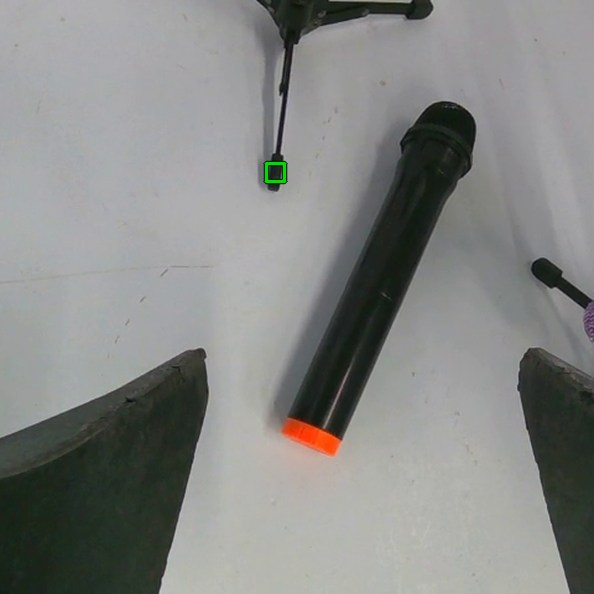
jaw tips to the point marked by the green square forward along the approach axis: 19.7 centimeters
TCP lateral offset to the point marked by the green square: left: 5.7 centimeters
